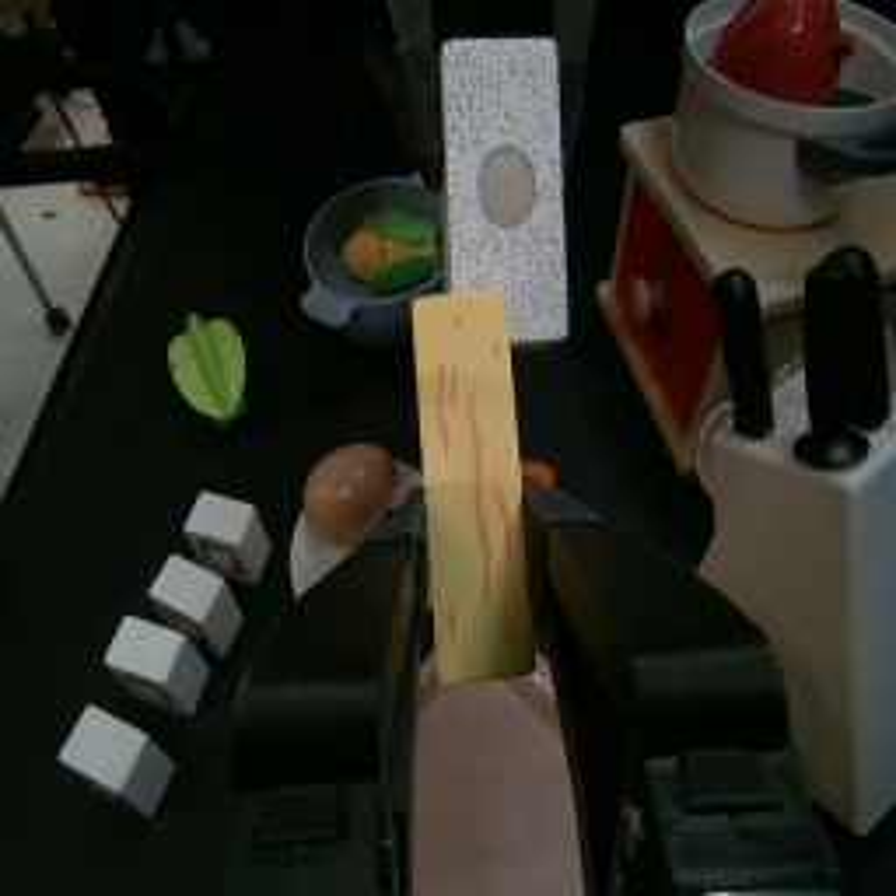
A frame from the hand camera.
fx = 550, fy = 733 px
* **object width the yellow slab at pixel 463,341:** 2.2 cm
